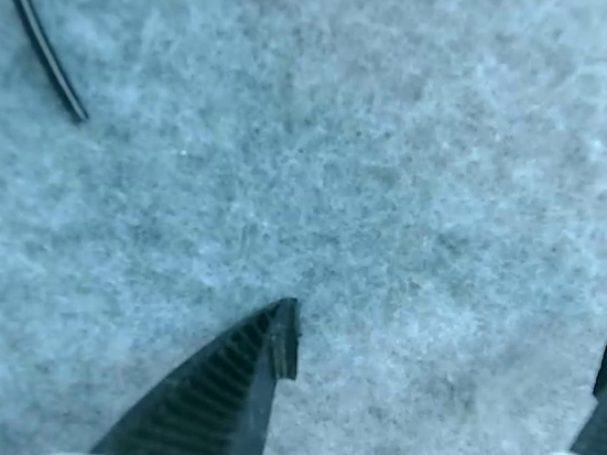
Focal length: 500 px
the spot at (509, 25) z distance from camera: 104mm
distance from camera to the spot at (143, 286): 118mm
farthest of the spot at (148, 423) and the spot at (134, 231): the spot at (134, 231)
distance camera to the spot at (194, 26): 105mm
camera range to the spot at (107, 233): 115mm
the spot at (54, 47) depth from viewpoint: 106mm
